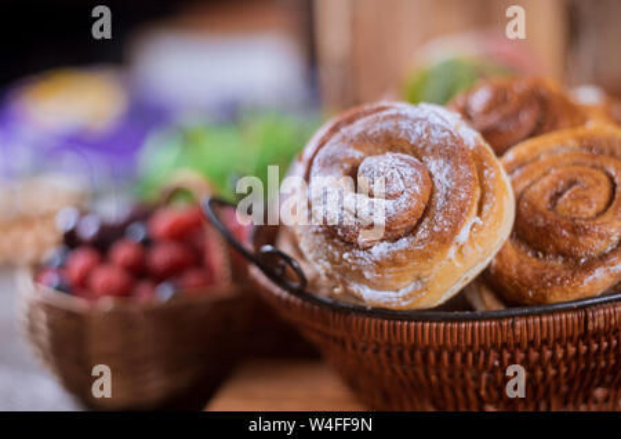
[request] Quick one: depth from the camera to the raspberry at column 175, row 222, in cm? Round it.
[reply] 52 centimetres.
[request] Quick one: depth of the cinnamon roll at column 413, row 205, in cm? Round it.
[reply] 37 centimetres.
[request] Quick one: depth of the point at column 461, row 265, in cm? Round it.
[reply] 37 centimetres.
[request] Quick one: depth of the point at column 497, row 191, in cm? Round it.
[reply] 38 centimetres.
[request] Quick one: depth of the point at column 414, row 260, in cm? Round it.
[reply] 37 centimetres.
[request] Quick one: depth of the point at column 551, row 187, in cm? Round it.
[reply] 39 centimetres.
